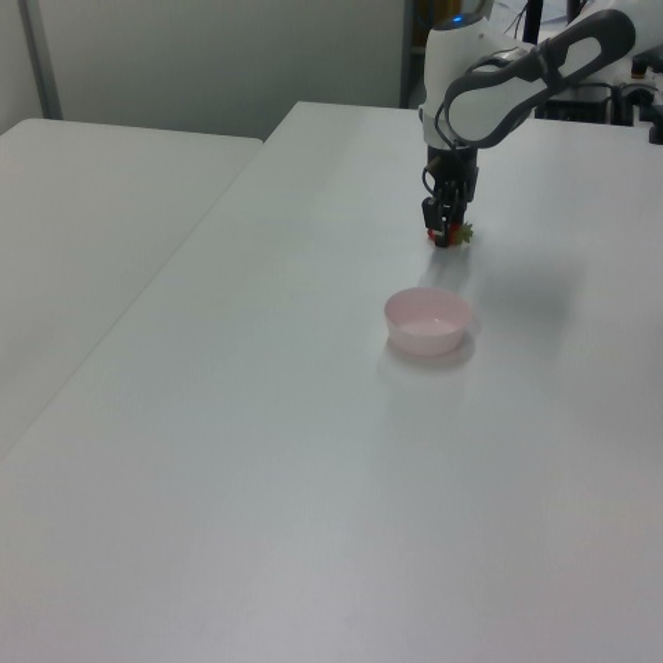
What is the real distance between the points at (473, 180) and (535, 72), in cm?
34.4
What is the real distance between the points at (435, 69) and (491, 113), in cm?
14.7
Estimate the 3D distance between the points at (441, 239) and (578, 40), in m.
0.425
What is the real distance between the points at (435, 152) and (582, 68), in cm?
29.9
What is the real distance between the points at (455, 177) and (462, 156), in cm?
3.5
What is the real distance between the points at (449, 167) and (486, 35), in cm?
20.2
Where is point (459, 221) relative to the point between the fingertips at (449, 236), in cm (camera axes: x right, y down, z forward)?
1.6, -2.5, 0.1
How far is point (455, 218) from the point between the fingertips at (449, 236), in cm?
3.2
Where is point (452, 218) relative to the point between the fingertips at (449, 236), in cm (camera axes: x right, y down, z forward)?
0.6, -3.1, 0.7
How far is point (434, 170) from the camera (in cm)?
128.9
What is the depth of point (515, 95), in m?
1.051
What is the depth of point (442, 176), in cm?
128.4
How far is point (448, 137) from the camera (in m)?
1.234
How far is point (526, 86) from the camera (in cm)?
103.8
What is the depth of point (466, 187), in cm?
133.0
